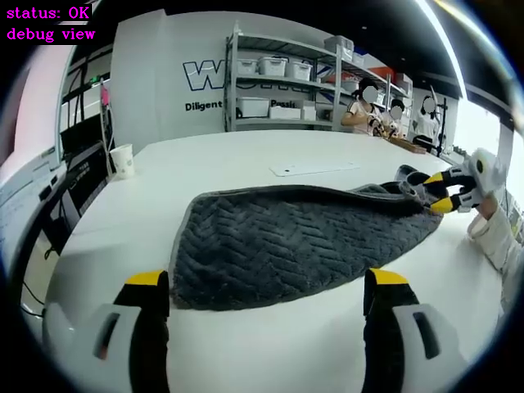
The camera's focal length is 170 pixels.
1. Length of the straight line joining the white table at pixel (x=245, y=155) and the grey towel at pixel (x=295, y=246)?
37.1 cm
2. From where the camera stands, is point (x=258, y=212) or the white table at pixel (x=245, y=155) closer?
point (x=258, y=212)
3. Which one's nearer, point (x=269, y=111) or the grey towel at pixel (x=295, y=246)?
the grey towel at pixel (x=295, y=246)
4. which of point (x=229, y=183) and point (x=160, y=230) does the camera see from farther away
point (x=229, y=183)
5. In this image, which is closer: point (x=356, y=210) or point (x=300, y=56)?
point (x=356, y=210)
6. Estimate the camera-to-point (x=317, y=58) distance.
209.4 cm
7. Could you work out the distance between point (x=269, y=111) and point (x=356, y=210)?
219.9 cm
